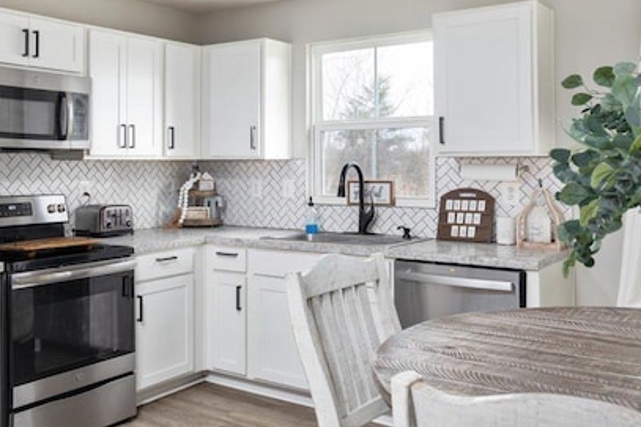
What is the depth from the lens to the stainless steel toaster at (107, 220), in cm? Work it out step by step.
Edges: (72, 220), (133, 220)
True size across the view ~ 36.2 cm
Apparent size = 133 - 72 = 61 px
Focal length ~ 700 px
Depth = focal length * true size / apparent size = 700 * 36.2 / 61 = 415.4 cm
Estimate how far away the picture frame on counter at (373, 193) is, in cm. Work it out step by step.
Edges: (346, 193), (395, 194)
True size across the view ~ 30.3 cm
Apparent size = sqrt((395 - 346)**2 + (194 - 193)**2) = 49 px
Depth = focal length * true size / apparent size = 700 * 30.3 / 49 = 432.9 cm
